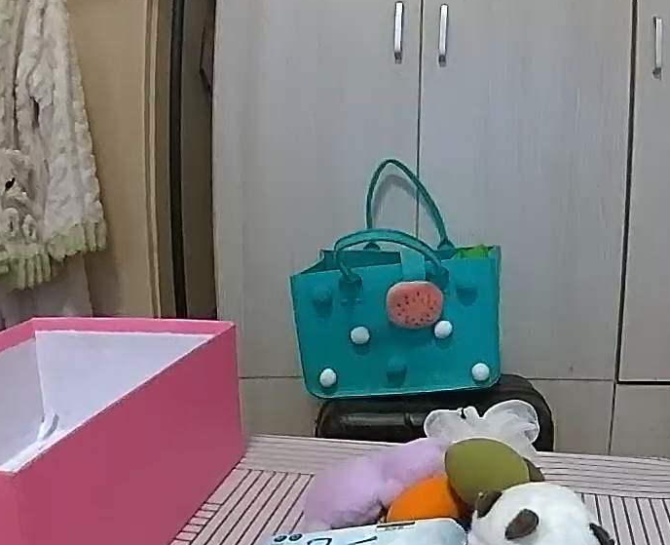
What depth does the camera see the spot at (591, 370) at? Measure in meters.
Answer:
1.214 m, roughly.
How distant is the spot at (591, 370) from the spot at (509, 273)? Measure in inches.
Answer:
roughly 9.0 in
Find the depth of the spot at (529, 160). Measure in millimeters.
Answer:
Roughly 1180 mm from the viewpoint.
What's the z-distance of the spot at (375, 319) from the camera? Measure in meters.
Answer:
The spot at (375, 319) sits about 1.068 m away.
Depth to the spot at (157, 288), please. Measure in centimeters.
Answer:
Its depth is about 143.7 cm.
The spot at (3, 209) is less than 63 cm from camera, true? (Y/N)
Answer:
N
